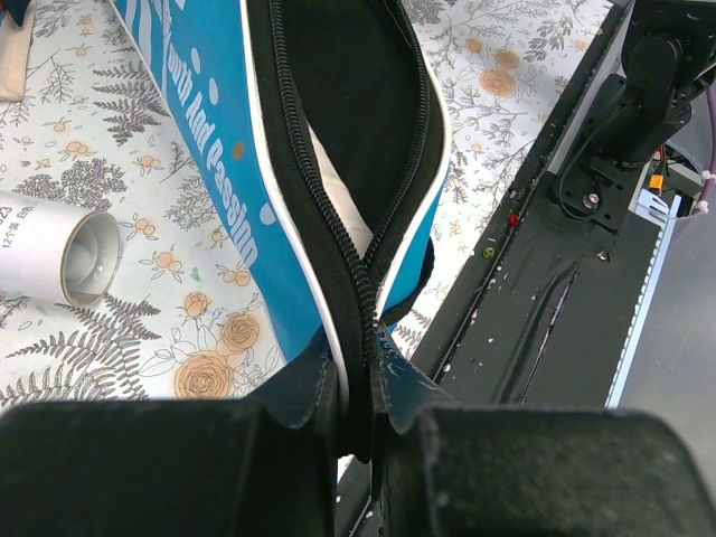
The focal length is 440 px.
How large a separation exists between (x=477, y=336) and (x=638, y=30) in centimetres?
26.7

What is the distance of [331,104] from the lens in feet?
0.570

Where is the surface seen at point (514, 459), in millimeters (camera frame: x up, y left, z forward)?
(-14, -11, 32)

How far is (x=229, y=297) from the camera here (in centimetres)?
32.6

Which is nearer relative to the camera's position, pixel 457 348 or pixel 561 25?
pixel 457 348

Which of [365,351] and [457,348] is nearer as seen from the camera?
[365,351]

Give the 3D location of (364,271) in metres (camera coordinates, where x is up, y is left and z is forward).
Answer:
(0.000, -0.001, 0.115)

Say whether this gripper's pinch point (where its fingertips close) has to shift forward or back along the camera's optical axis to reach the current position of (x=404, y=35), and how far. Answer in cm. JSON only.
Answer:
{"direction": "forward", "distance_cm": 2.4}

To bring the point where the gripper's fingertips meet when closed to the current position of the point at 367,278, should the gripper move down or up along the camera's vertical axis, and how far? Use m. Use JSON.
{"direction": "up", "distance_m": 0.018}

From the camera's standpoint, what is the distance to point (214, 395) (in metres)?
0.296

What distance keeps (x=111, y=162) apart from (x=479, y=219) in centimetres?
31.5

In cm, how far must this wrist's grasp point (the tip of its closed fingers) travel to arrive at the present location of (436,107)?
8.4

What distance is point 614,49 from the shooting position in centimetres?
50.5

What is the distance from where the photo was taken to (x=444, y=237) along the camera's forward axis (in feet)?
1.221

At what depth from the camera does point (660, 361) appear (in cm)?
35.0

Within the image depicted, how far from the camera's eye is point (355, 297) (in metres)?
0.111

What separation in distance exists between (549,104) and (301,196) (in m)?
0.430

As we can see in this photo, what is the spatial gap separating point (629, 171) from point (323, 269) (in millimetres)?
417

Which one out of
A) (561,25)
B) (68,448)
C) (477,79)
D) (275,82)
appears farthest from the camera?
(561,25)

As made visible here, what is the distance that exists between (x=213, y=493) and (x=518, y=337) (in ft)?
1.112

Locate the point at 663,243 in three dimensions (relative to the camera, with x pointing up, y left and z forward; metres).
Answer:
(0.027, -0.281, 0.398)

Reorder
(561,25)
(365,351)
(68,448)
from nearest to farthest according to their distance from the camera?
1. (68,448)
2. (365,351)
3. (561,25)

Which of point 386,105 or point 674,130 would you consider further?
point 674,130

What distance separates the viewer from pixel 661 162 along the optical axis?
0.441 metres

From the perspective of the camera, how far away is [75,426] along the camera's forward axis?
0.105 feet

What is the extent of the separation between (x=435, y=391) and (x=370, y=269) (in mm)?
43

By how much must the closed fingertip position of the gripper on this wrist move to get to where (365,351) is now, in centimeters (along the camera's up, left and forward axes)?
(0.0, -0.3, -4.2)
